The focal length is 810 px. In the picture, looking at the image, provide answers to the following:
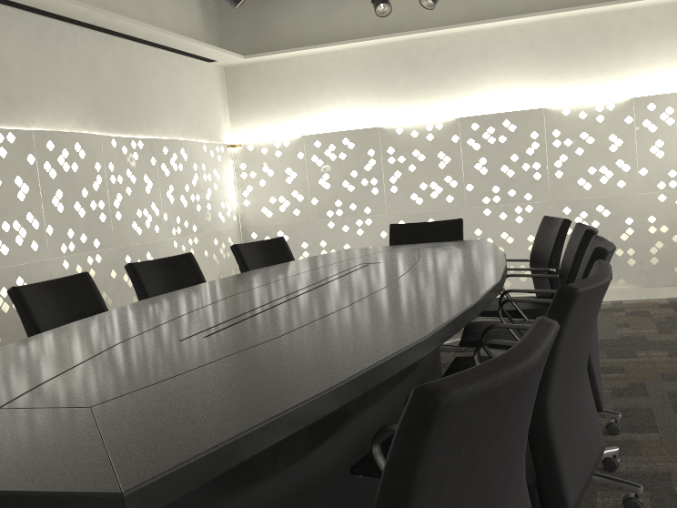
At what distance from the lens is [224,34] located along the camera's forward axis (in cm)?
642

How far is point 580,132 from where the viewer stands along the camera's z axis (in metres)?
5.59

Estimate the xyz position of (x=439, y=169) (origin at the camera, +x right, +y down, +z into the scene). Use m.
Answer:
(0.73, -0.61, 5.89)

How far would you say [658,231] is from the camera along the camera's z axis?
5.49 meters

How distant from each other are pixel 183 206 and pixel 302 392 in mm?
4427

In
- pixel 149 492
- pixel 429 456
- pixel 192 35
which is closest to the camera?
pixel 429 456

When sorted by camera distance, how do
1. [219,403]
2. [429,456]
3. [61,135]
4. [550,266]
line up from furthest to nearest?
[61,135] > [550,266] > [219,403] > [429,456]

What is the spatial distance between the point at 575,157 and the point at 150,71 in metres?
2.94

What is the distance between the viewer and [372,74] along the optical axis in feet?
20.0

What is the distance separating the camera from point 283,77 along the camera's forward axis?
20.7ft

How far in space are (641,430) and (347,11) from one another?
418 centimetres

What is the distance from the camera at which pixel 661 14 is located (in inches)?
216

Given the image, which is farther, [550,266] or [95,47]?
[95,47]

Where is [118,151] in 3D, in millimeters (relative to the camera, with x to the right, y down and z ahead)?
(-1304, -607, 4833)

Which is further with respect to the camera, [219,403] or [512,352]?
[219,403]

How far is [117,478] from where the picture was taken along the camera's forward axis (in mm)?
939

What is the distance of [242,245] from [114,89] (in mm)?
1596

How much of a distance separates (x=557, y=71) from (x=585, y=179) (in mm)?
806

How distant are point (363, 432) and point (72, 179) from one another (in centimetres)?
287

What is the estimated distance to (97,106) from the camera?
474 centimetres

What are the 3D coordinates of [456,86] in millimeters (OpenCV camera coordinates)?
(866, -1226, 5934)

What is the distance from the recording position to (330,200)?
617 cm

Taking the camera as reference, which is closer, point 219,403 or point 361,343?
point 219,403
